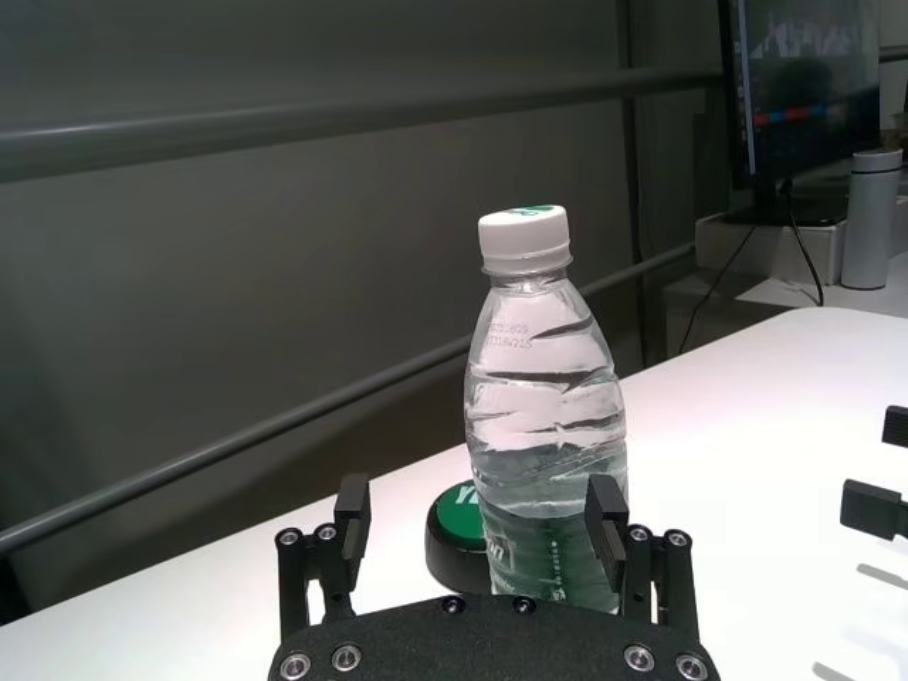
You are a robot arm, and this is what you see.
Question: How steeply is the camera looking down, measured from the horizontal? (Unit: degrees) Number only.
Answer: 19

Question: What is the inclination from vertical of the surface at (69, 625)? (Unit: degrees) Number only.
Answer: 90

